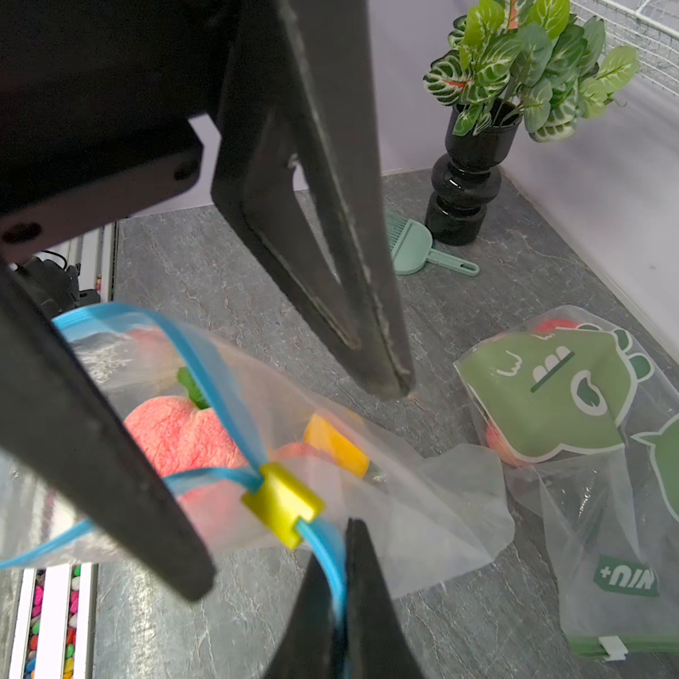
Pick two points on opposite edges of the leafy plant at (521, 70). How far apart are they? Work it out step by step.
Physical size ≈ 20.1 cm
Opposite edges: (429, 70), (637, 70)
Size in the image = 637 − 429 = 208 px
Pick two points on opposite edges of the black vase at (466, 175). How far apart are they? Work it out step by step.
Physical size ≈ 10.0 cm
Opposite edges: (433, 166), (500, 185)
Size in the image = √((500 − 433)² + (185 − 166)²) = 70 px
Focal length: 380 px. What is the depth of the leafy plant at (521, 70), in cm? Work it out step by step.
Distance = focal length × physical size ÷ size in the image = 380 × 20.1 ÷ 208 = 36.7 cm
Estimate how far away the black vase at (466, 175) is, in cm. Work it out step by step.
Distance = focal length × physical size ÷ size in the image = 380 × 10.0 ÷ 70 = 54.3 cm
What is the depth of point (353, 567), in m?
0.08
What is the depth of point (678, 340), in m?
0.52
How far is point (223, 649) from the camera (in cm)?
31.6
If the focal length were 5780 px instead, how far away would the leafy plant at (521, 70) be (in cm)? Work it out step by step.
Distance = focal length × physical size ÷ size in the image = 5780 × 20.1 ÷ 208 = 558.5 cm
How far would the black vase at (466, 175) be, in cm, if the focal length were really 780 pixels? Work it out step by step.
Distance = focal length × physical size ÷ size in the image = 780 × 10.0 ÷ 70 = 111.4 cm
